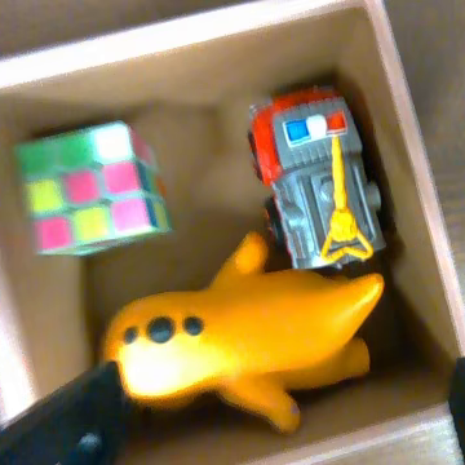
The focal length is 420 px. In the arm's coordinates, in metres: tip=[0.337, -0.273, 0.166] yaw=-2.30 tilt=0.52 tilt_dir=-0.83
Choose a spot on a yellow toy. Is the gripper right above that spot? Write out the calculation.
Yellow toy: at (248, 340)
Where the gripper would land: (276, 315)
Error right in the picture ≈ -0.014 m
Error up in the picture ≈ -0.011 m
Picture right, in the arm's axes = (cos(yaw), sin(yaw)) = (cos(-2.30), sin(-2.30)) = (-0.666, -0.746)
Picture up, in the arm's axes = (-sin(yaw), cos(yaw)) = (0.746, -0.666)
Move = error right · picture right + error up · picture up = -0.014 · (-0.666, -0.746) + (-0.011) · (0.746, -0.666) = (0.001, 0.018) m
New position = tip + move = (0.337, -0.273) + (0.001, 0.018) = (0.338, -0.255) m
Length of the move = √(0.001² + 0.018²) = 0.018 m
Lined up (within 0.02 m)? 0.018 < 0.02, so yes
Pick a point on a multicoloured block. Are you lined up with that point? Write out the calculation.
Multicoloured block: at (93, 189)
Where the gripper would land: (276, 315)
Error right in the picture ≈ -0.093 m
Error up in the picture ≈ 0.062 m
Picture right, in the arm's axes = (cos(yaw), sin(yaw)) = (cos(-2.30), sin(-2.30)) = (-0.666, -0.746)
Picture up, in the arm's axes = (-sin(yaw), cos(yaw)) = (0.746, -0.666)
Move = error right · picture right + error up · picture up = -0.093 · (-0.666, -0.746) + 0.062 · (0.746, -0.666) = (0.108, 0.028) m
New position = tip + move = (0.337, -0.273) + (0.108, 0.028) = (0.445, -0.245) m
Length of the move = √(0.108² + 0.028²) = 0.112 m
Lined up (within 0.02 m)? 0.112 ≥ 0.02, so no
